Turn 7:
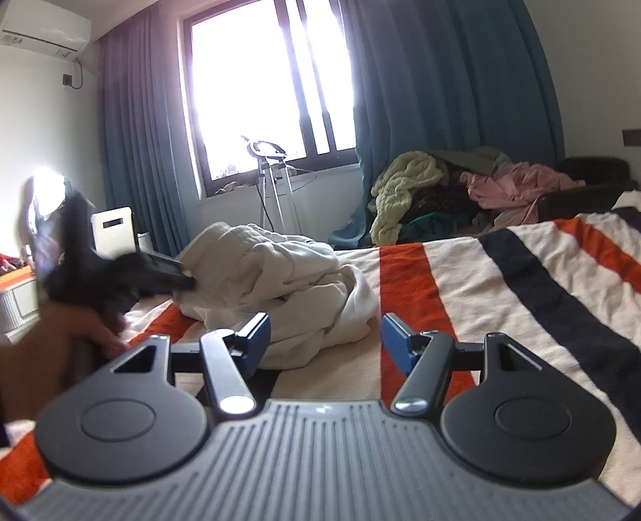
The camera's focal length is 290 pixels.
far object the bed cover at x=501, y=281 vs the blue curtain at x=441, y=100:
blue curtain
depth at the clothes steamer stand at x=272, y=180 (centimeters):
157
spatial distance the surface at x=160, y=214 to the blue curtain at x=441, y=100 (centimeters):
185
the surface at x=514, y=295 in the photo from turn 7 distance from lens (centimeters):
37
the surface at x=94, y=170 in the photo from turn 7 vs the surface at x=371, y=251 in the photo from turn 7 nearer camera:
surface at x=371, y=251 in the photo from turn 7
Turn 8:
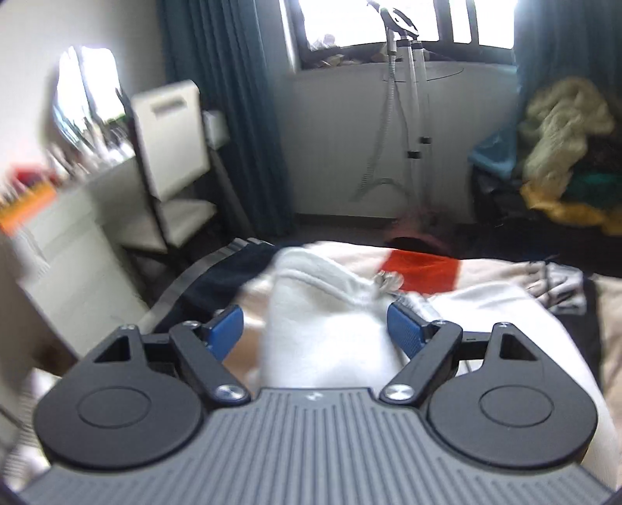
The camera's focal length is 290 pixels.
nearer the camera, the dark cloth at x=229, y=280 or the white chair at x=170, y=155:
dark cloth
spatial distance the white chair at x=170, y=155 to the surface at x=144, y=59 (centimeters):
89
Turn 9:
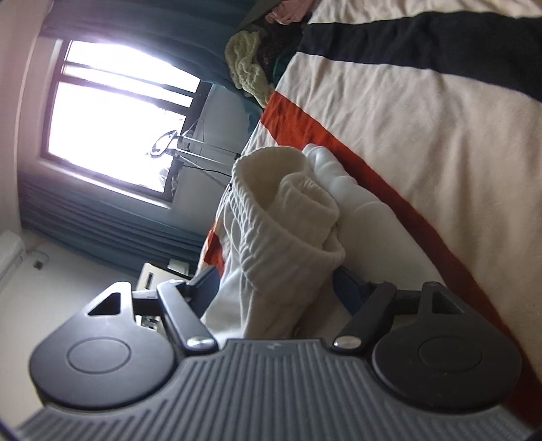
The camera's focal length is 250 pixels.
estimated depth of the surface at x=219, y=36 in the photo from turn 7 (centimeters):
165
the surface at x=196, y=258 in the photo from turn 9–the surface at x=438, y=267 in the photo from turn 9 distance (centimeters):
203
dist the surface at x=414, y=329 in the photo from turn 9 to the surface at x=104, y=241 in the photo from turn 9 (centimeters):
234
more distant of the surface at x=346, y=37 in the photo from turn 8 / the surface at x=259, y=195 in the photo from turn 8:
surface at x=259, y=195 in the photo from turn 8
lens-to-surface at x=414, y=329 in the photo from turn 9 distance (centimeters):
6
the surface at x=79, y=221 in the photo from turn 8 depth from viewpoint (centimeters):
72
